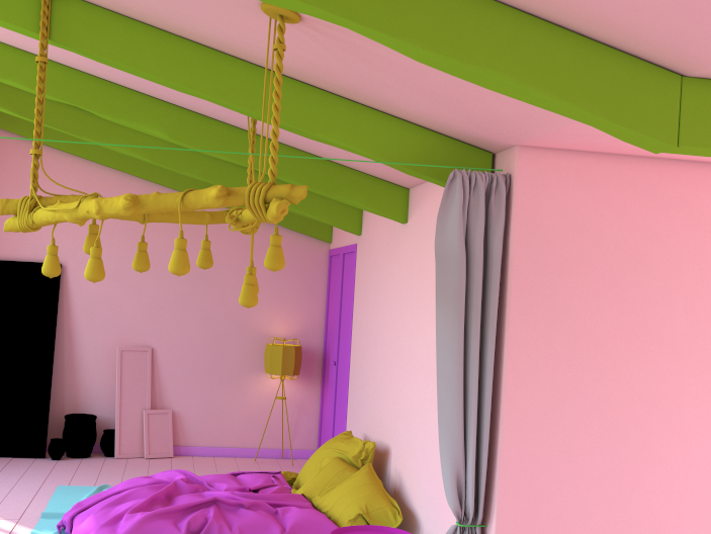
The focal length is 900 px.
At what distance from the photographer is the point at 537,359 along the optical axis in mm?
5105

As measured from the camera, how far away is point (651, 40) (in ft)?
10.6

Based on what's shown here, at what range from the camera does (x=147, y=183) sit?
10576 mm

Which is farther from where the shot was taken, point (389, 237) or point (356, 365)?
point (356, 365)

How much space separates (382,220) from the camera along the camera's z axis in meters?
8.27

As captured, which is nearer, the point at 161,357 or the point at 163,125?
the point at 163,125

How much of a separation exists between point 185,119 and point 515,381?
348 centimetres

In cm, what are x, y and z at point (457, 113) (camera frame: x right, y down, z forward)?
(55, -82, 487)

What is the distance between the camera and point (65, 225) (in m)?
10.4

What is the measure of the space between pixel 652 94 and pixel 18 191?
850 centimetres

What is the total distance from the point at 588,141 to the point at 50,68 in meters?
4.18

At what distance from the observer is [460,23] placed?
10.7 feet

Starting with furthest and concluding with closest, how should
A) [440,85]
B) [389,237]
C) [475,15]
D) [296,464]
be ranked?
[296,464] > [389,237] > [440,85] > [475,15]

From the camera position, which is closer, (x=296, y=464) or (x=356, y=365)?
(x=356, y=365)

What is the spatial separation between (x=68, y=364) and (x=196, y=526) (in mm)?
4743

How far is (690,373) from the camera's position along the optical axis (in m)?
5.29

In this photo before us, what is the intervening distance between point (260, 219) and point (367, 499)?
3.22 m

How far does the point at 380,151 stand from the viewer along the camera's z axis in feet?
17.3

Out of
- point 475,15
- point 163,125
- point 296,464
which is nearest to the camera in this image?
point 475,15

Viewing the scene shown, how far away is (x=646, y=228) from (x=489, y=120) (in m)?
1.20

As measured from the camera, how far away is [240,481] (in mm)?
7665

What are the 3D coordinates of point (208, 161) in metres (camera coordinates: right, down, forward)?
(-1.46, -1.05, 8.88)

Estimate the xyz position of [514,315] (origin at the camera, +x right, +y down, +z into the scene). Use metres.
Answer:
(0.89, 0.27, 5.08)
